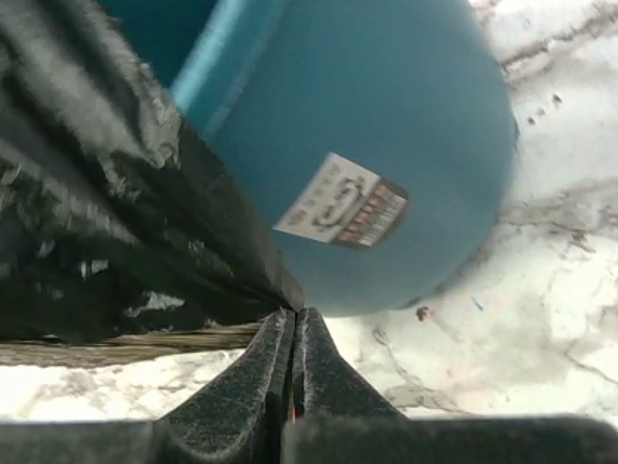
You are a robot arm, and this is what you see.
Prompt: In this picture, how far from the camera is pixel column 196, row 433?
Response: 2.9 inches

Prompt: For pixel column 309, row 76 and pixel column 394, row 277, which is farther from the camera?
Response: pixel column 394, row 277

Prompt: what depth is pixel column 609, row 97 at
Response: 13.2 inches

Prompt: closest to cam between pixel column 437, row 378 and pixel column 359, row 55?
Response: pixel column 359, row 55

